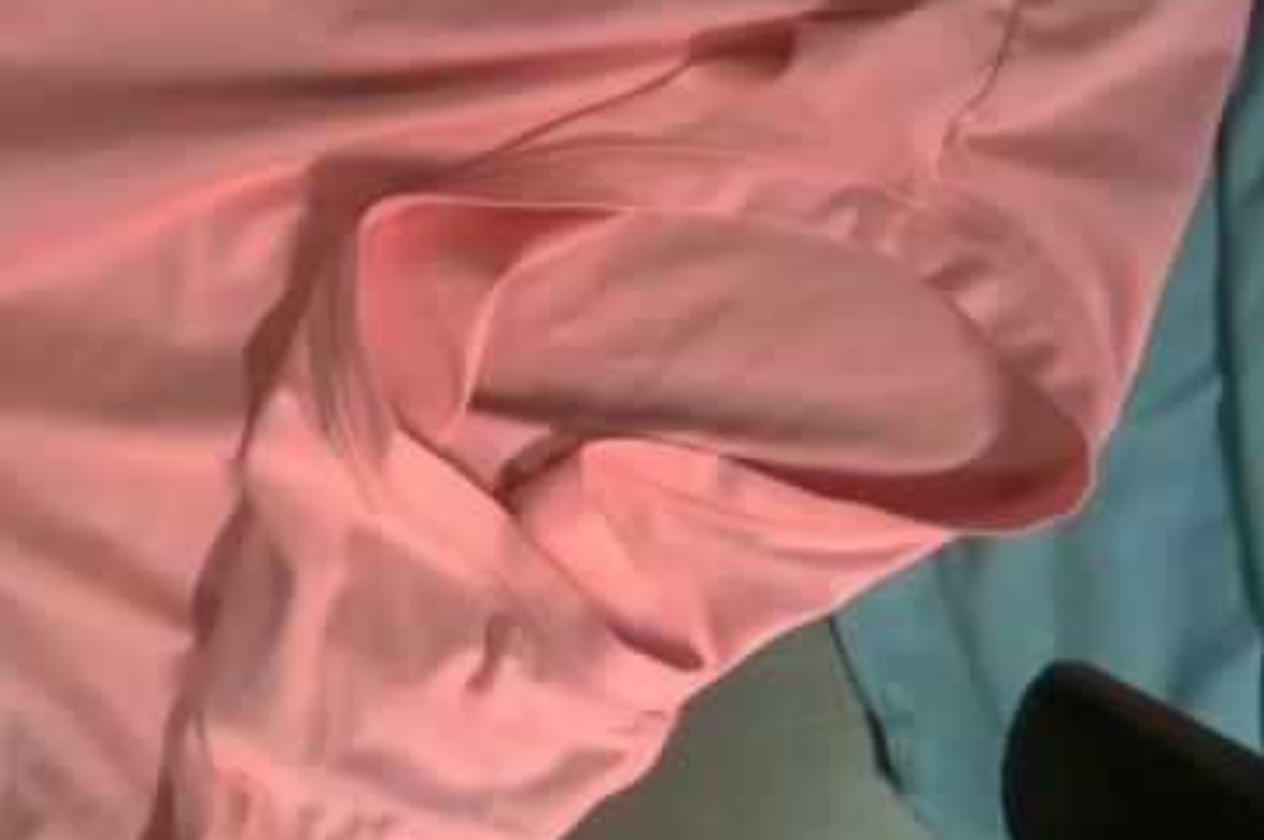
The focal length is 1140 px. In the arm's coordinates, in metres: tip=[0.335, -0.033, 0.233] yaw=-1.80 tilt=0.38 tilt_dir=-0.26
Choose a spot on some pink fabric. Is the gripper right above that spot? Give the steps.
Pink fabric: pixel (341, 176)
Going straight down, the gripper lands at: (479, 380)
Offset right in the image ~ -0.041 m
Offset up in the image ~ 0.060 m
Image right, in the arm's axes = (cos(yaw), sin(yaw)) = (cos(-1.80), sin(-1.80)) = (-0.227, -0.974)
Image up, in the arm's axes = (-sin(yaw), cos(yaw)) = (0.974, -0.227)
Move = offset right * image right + offset up * image up = -0.041 * (-0.227, -0.974) + 0.060 * (0.974, -0.227) = (0.068, 0.026) m
Goal = tip + move = (0.335, -0.033) + (0.068, 0.026) = (0.403, -0.007) m
Length of the move = sqrt(0.068**2 + 0.026**2) = 0.073 m
Lined up (within 0.02 m)? 0.073 >= 0.02, so no
